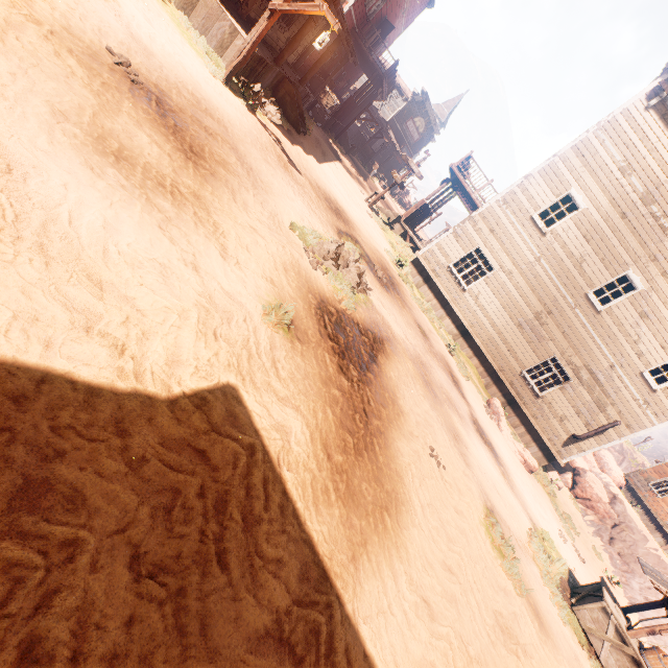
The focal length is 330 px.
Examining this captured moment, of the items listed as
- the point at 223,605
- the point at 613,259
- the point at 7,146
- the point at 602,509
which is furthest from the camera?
the point at 602,509

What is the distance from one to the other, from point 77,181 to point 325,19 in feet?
63.6

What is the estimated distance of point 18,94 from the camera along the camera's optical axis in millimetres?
3059

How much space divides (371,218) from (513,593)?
1557cm

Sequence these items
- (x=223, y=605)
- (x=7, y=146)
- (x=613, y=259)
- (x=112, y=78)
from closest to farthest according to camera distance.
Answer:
(x=223, y=605), (x=7, y=146), (x=112, y=78), (x=613, y=259)

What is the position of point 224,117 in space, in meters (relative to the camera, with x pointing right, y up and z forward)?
(-2.47, 4.91, 7.57)

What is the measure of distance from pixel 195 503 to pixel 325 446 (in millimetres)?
1721

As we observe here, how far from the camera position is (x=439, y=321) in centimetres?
1602

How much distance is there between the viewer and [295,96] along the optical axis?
14.2 metres

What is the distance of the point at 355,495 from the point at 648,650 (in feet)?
29.0

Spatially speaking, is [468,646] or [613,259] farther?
[613,259]

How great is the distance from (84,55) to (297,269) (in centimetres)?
394

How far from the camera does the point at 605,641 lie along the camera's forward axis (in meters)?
7.44

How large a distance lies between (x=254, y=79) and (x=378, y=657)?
14.6 m

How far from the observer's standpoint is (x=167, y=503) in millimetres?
2164

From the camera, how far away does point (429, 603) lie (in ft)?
12.2

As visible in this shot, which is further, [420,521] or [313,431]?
[420,521]

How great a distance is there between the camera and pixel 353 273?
738 cm

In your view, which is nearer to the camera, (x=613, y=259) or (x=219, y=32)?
(x=219, y=32)

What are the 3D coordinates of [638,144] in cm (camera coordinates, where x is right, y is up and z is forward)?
(1153, 718, 1266)

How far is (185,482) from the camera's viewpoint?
2303mm

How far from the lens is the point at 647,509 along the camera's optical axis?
23078 mm

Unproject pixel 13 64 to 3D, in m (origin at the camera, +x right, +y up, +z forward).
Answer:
(-3.13, 2.63, 3.26)
